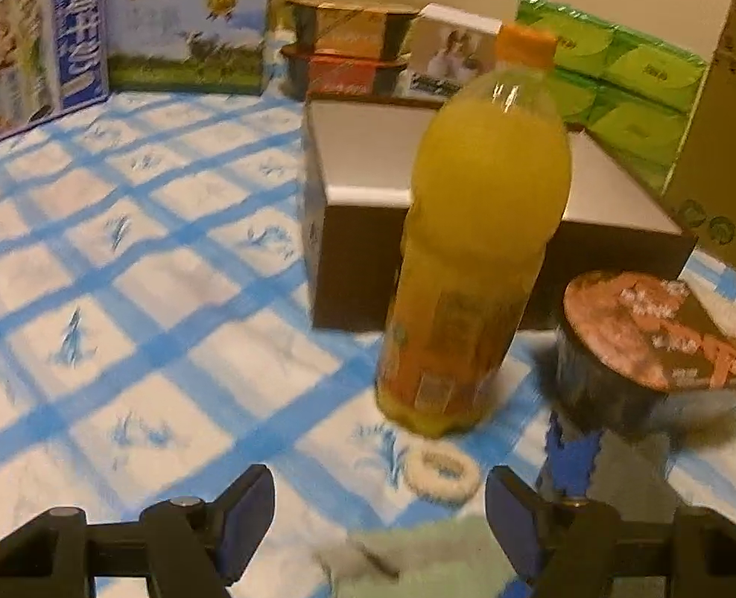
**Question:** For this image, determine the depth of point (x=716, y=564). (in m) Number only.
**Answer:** 0.073

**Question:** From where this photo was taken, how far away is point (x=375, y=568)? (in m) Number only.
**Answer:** 0.279

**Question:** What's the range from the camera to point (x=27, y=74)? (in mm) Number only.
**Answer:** 658

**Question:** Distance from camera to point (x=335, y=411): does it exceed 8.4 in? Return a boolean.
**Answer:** True

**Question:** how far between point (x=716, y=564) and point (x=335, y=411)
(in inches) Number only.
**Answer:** 13.1

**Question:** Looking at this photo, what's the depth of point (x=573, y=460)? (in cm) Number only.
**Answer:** 33.5

